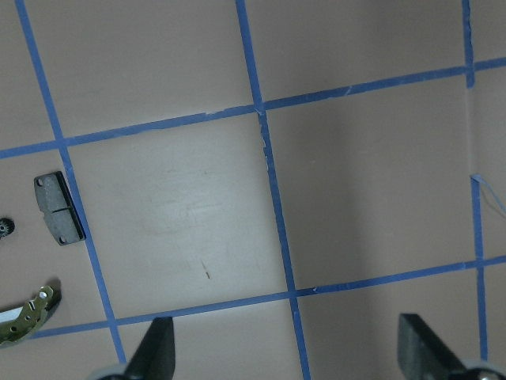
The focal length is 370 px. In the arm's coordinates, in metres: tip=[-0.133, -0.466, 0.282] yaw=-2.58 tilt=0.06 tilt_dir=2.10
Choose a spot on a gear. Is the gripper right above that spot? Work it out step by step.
Gear: at (5, 223)
Spot straight below the gripper: (267, 197)
Error right in the picture ≈ -0.322 m
Error up in the picture ≈ -0.025 m
Picture right, in the arm's axes = (cos(yaw), sin(yaw)) = (cos(-2.58), sin(-2.58)) = (-0.846, -0.533)
Picture up, in the arm's axes = (-sin(yaw), cos(yaw)) = (0.533, -0.846)
Move = error right × picture right + error up × picture up = -0.322 × (-0.846, -0.533) + (-0.025) × (0.533, -0.846) = (0.259, 0.193) m
Goal = tip + move = (-0.133, -0.466) + (0.259, 0.193) = (0.126, -0.273) m
Distance to move = √(0.259² + 0.193²) = 0.323 m
Lined up (within 0.02 m)? 0.323 ≥ 0.02, so no
